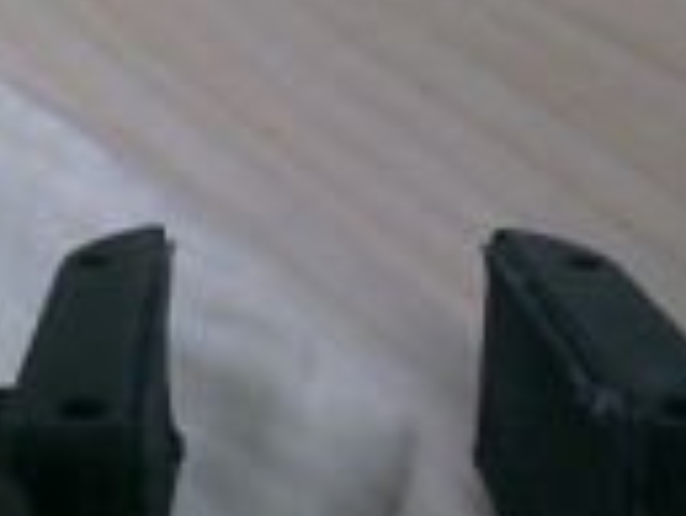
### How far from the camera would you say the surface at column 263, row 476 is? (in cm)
Close to 11.9 cm.

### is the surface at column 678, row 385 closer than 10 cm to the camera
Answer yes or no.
Yes

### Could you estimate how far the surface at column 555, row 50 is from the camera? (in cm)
14.0 cm, roughly.

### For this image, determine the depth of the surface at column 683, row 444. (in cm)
That's 7.3 cm.

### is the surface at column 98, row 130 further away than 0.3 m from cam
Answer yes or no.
No

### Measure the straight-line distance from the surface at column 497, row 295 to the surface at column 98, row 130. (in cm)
About 6.3 cm apart.

